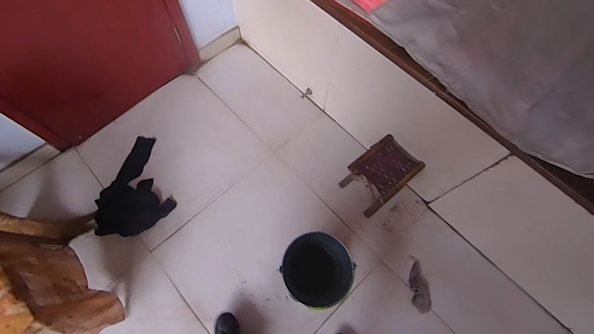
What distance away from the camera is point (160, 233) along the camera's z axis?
142.0cm

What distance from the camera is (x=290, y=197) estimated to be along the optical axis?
1.532m

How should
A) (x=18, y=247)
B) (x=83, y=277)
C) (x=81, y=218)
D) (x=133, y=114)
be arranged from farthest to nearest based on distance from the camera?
(x=133, y=114), (x=81, y=218), (x=83, y=277), (x=18, y=247)

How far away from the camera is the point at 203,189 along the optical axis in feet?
4.967

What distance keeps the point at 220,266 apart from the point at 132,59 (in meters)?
1.174

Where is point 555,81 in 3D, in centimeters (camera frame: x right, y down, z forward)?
(86.3, -28.7, 97.2)

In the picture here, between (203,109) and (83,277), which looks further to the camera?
(203,109)

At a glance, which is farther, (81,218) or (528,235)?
(81,218)

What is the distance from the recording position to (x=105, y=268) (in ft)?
4.424

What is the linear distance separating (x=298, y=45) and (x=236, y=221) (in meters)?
0.955

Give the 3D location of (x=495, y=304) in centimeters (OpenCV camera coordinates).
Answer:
(91.5, 63.5, 134.2)

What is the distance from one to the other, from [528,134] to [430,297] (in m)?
0.851

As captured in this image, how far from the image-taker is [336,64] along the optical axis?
1383mm

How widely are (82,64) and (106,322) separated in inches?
46.21

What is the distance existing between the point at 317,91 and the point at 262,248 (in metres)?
0.912

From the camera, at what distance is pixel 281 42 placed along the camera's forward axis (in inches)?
63.32

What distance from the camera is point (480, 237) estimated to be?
1.374 m

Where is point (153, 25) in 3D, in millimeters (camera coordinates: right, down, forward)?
(-734, -726, 1489)

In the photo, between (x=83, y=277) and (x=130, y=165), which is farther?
(x=130, y=165)

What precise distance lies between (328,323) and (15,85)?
1680mm

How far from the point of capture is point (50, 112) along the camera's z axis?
4.563ft

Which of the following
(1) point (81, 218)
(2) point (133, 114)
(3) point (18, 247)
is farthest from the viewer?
(2) point (133, 114)

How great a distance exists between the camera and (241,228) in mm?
1465
